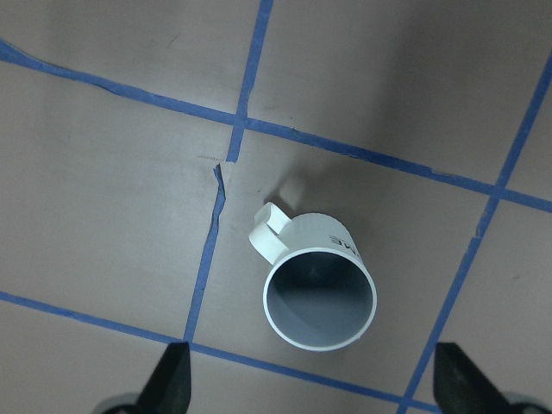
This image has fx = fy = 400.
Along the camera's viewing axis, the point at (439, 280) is 38.4 cm out.
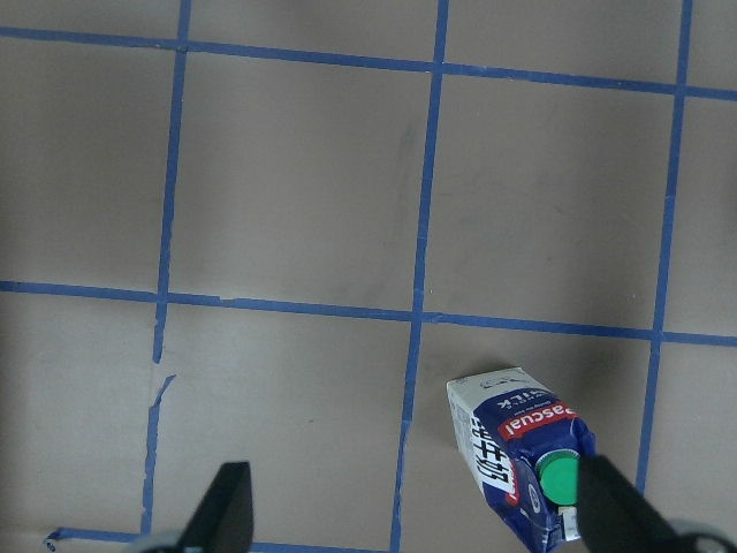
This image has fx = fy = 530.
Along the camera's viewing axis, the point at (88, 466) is 51.6 cm out.
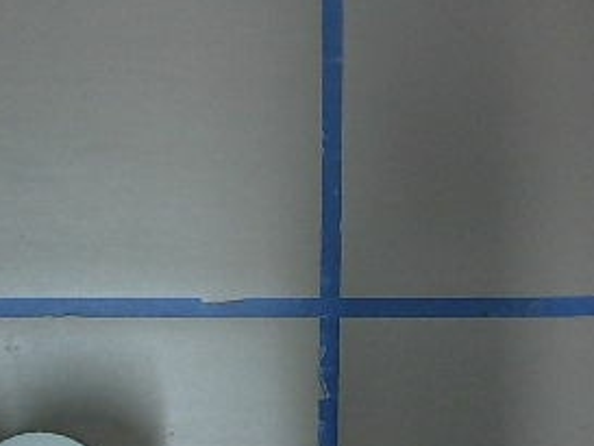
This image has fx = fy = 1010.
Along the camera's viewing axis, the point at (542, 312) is 50.4 cm out.
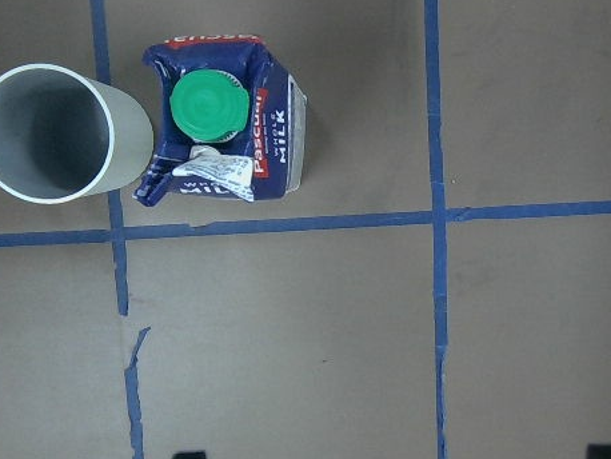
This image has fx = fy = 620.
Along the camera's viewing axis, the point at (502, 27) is 44.6 cm out.
